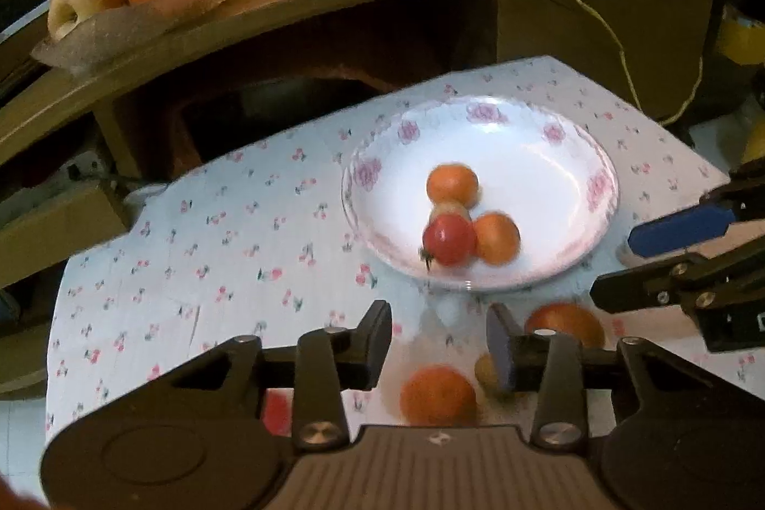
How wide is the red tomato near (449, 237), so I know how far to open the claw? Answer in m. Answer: 0.030 metres or so.
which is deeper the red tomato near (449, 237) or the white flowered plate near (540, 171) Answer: The white flowered plate is the farther one.
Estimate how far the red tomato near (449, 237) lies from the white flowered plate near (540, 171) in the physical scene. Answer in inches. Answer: Somewhere around 4.6 inches.
